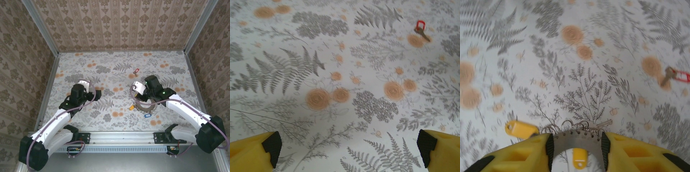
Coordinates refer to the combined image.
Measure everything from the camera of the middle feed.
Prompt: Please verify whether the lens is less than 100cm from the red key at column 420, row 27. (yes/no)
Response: yes

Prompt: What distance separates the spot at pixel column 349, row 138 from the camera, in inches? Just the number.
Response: 8.6

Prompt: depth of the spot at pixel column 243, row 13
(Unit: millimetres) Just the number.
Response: 297

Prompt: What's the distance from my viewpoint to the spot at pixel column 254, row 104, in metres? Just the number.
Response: 0.216

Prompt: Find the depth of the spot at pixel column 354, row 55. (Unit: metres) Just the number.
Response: 0.300

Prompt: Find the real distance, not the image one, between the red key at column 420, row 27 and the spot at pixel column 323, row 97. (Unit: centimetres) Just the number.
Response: 34.3

